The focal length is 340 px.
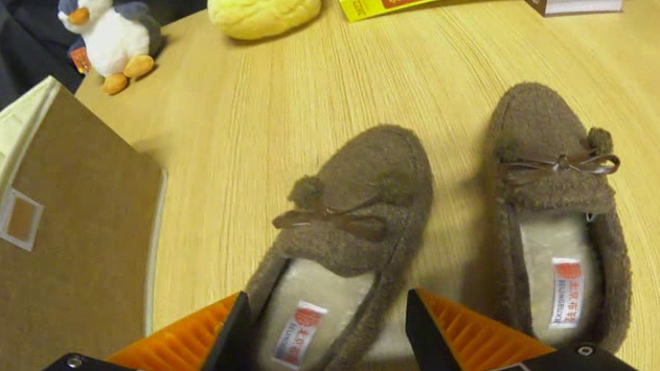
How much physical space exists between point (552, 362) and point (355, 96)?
30.7 cm

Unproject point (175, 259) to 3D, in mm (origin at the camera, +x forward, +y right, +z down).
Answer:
(294, -144, 82)

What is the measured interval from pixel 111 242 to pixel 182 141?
173 millimetres

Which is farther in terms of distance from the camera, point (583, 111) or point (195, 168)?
point (195, 168)

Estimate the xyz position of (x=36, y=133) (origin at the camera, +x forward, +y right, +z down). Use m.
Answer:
(0.170, -0.202, -0.036)

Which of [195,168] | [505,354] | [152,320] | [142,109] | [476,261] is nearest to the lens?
[505,354]

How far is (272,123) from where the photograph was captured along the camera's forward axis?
341 mm

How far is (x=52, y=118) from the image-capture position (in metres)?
0.187

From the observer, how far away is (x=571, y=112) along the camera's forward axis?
0.195 metres

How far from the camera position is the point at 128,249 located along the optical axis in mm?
257

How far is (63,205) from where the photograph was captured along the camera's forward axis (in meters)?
0.191

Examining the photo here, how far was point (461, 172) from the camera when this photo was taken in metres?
0.261

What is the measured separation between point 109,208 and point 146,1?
642 millimetres

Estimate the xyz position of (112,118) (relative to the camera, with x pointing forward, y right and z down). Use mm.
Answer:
(441, -333, -111)

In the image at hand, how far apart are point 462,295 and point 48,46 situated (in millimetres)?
1073

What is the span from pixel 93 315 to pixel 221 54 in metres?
0.408

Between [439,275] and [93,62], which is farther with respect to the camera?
[93,62]

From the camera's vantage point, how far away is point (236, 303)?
13.5cm

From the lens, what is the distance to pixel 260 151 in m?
0.329

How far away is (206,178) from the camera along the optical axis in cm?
33.2

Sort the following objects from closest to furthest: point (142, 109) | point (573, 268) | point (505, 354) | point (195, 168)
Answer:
point (505, 354)
point (573, 268)
point (195, 168)
point (142, 109)

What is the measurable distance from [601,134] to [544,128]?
0.041 meters
